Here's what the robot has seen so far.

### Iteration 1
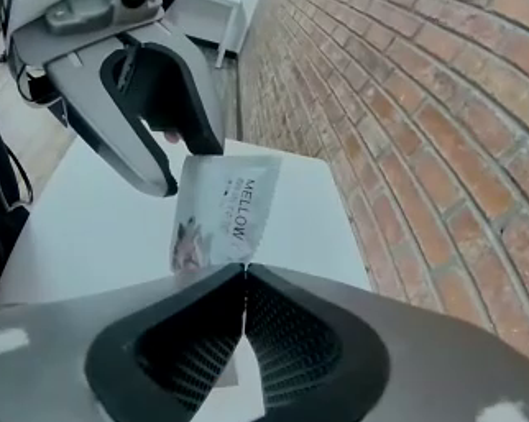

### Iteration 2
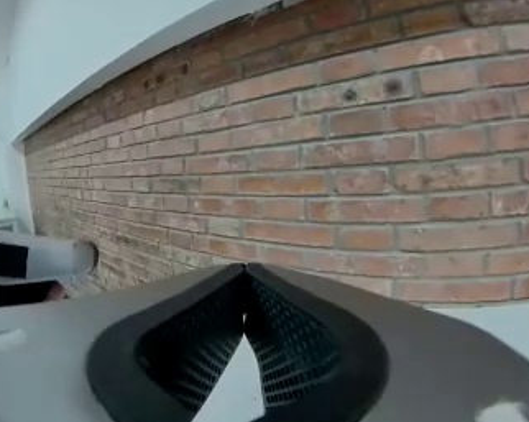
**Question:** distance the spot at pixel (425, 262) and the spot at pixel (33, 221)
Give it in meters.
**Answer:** approximately 3.007 metres

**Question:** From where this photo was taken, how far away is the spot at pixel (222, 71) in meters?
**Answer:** approximately 0.553 metres

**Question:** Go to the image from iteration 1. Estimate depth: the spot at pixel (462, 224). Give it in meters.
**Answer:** approximately 0.315 metres

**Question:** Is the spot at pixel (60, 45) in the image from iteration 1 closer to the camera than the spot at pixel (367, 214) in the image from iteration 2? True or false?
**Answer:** true

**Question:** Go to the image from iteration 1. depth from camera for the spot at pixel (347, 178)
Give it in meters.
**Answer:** approximately 0.575 metres

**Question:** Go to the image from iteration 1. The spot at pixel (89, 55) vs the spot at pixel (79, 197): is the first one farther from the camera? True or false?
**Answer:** false

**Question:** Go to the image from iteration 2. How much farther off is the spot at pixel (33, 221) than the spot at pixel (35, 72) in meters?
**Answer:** approximately 0.988 metres

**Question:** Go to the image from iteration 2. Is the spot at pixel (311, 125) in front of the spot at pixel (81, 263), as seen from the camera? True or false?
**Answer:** false

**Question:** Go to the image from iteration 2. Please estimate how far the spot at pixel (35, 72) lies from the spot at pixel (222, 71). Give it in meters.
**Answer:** approximately 1.388 metres

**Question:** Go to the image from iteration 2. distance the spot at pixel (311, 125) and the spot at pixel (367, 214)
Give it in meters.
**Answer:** approximately 0.217 metres

